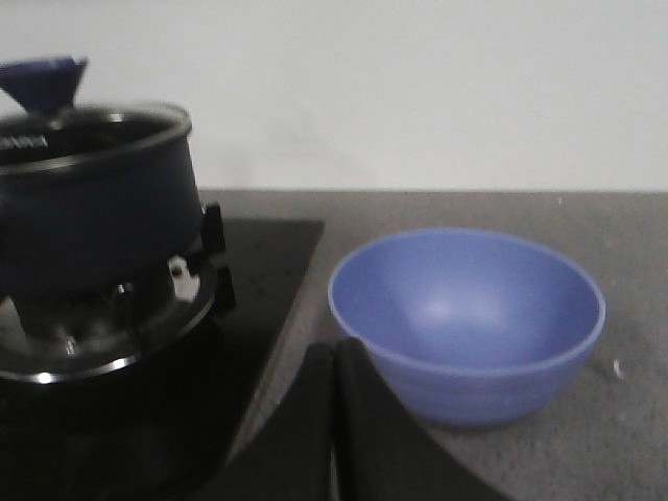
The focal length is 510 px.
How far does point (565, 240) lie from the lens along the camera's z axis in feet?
1.587

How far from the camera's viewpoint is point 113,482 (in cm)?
26.3

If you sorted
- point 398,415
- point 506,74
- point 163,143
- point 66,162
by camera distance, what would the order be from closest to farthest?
1. point 398,415
2. point 66,162
3. point 163,143
4. point 506,74

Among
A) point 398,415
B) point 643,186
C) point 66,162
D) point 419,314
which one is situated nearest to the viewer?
point 398,415

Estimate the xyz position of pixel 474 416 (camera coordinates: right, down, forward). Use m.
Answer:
(0.066, 0.087, 0.251)

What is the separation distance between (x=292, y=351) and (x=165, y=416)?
0.308ft

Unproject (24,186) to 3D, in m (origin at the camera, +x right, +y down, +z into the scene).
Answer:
(-0.168, -0.029, 0.277)

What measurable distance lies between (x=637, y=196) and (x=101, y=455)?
55.9 cm

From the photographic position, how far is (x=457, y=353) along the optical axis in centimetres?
33.9

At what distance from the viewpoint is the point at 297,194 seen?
2.025ft

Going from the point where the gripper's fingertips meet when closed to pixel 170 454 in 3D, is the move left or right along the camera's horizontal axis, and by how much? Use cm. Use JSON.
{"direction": "left", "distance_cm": 9.1}

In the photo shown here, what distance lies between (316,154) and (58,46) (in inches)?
12.35

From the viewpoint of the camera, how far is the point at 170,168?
1.095 ft

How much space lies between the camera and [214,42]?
0.566 m

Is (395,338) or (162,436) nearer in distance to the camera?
(162,436)

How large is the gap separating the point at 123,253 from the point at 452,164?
16.17 inches

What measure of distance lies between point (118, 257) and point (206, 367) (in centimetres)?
9.1

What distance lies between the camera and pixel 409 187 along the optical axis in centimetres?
62.9

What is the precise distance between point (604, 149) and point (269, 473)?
0.625 metres

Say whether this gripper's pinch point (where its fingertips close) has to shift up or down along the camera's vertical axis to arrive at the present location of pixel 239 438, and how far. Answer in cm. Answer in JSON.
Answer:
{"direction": "down", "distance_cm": 8.1}

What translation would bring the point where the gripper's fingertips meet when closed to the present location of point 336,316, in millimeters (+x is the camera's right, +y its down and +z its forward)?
(-2, 9, 154)

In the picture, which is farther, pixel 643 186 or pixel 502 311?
pixel 643 186

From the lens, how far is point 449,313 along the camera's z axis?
36.1 centimetres

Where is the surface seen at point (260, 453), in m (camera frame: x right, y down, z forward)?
(-0.011, 0.030, 0.072)

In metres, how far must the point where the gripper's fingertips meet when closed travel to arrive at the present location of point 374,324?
0.217

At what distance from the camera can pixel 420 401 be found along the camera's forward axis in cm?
25.1

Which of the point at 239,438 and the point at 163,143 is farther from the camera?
the point at 163,143
